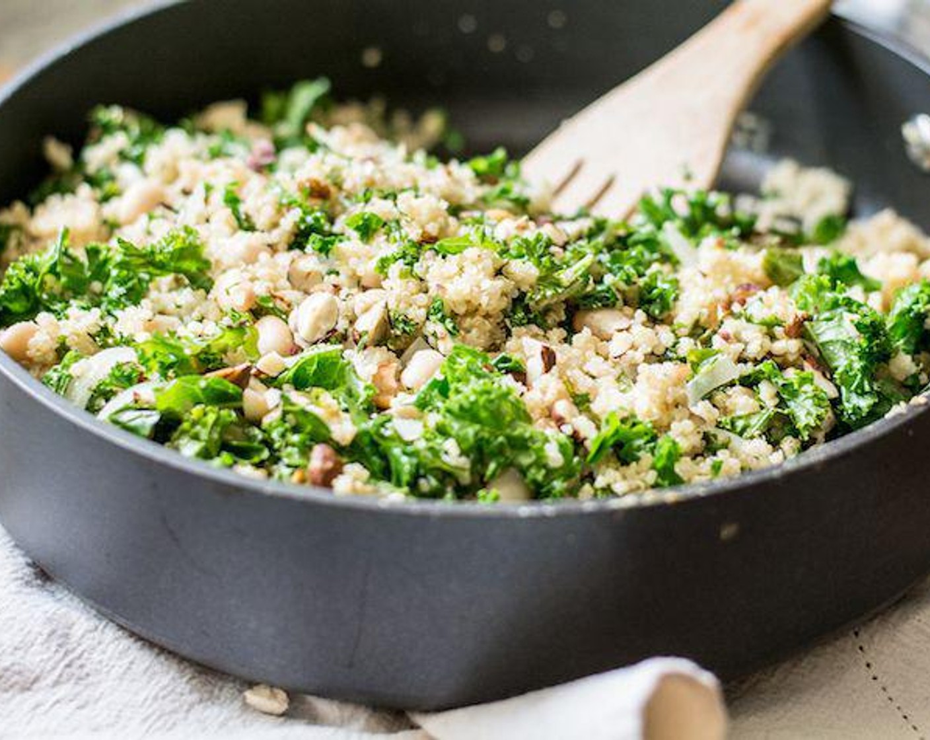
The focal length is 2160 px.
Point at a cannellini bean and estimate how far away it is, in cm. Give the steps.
Location: (602, 321)
Opposite edges: (572, 321), (631, 322)
Apparent span = sqrt((631 - 572)^2 + (322 - 321)^2) = 59 px
Actual span ≈ 1.6 cm
Distance from the camera = focal length * actual span / apparent span = 2160 * 1.6 / 59 = 58.6 cm
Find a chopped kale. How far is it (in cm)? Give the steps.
Location: (294, 111)
Opposite edges: (275, 143), (321, 77)
Apparent span = sqrt((321 - 275)^2 + (143 - 77)^2) = 80 px
Actual span ≈ 2.8 cm
Distance from the camera = focal length * actual span / apparent span = 2160 * 2.8 / 80 = 75.6 cm
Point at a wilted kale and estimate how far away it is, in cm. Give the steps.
Location: (467, 437)
Opposite edges: (359, 433), (571, 444)
Apparent span = sqrt((571 - 359)^2 + (444 - 433)^2) = 212 px
Actual span ≈ 5.2 cm
Distance from the camera = focal length * actual span / apparent span = 2160 * 5.2 / 212 = 53.0 cm
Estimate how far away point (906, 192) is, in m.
0.712
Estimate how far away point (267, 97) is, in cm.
74.3
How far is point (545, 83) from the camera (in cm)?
76.5
